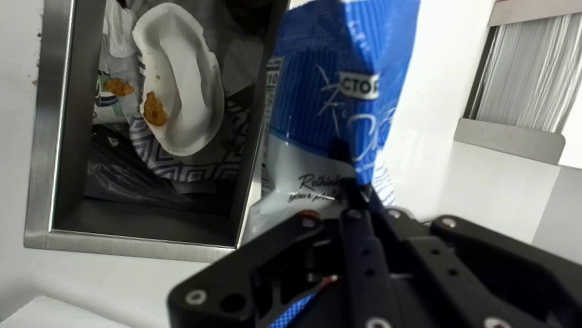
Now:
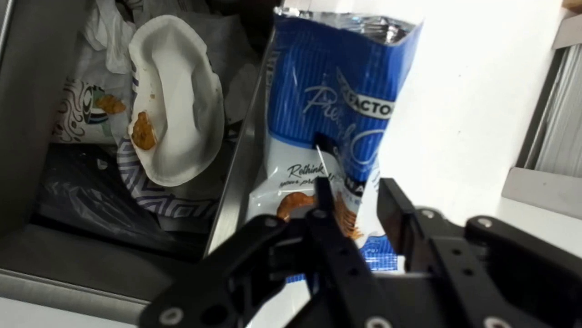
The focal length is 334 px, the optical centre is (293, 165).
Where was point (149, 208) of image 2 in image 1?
[165, 176]
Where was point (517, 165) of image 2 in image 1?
[464, 116]
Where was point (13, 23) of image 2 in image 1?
[73, 37]
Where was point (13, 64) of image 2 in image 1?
[74, 71]
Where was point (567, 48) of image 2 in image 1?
[498, 26]
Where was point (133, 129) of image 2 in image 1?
[144, 108]
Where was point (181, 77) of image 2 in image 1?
[188, 60]
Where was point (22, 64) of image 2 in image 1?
[77, 69]
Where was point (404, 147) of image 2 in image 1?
hidden
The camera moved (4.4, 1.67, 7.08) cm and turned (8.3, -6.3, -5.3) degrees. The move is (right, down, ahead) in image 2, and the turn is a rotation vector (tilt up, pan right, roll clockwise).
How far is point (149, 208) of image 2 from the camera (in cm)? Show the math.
Same point in image 1: (165, 176)
Lens distortion: small
With the camera's turn undone = (165, 176) rotated by (-8.3, 6.3, 5.3) degrees = (202, 214)
Parallax in x = 202 − 149 = 53 px
Pixels from centre = 202 − 293 = -91 px
Depth = (focal length × move right − pixels from centre × move ahead) / parallax = (334 × 4.4 − (-91) × 7.08) / 53 = (1469.6 − (-644.28)) / 53 = 2113.88 / 53 = 39.9 cm
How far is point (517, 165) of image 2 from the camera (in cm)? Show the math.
Same point in image 1: (464, 116)
Lens distortion: small
With the camera's turn undone = (464, 116) rotated by (-8.3, 6.3, 5.3) degrees = (514, 182)
Parallax in y = 182 − 165 = 17 px
Pixels from centre = 182 − 165 = 17 px
Depth = (focal length × move down − pixels from centre × move ahead) / parallax = (334 × 1.67 − 17 × 7.08) / 17 = (557.78 − 120.36) / 17 = 437.42 / 17 = 25.7 cm
